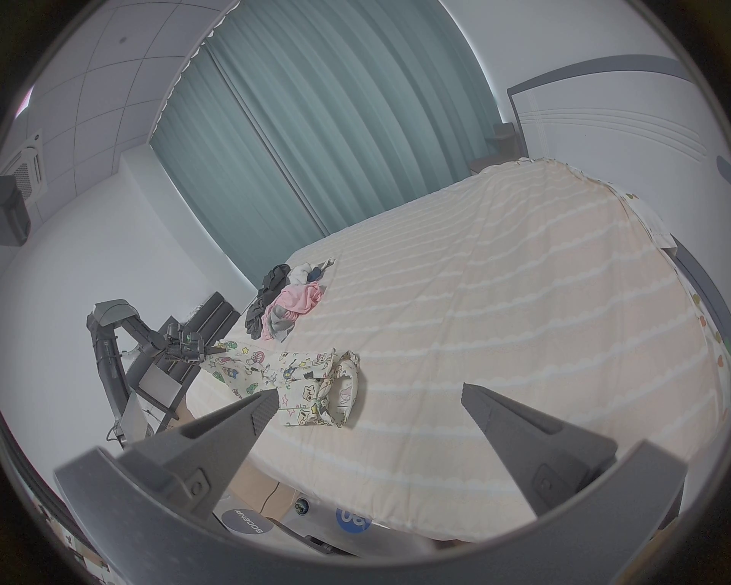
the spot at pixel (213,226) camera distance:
2.12 m
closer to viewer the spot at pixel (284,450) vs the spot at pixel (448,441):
The spot at pixel (448,441)
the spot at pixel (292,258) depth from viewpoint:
1.65 m
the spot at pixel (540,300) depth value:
0.29 m
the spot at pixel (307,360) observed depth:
0.53 m
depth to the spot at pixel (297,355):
0.58 m
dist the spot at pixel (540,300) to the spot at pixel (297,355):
0.63 m
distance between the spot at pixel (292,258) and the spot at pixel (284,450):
1.53 m
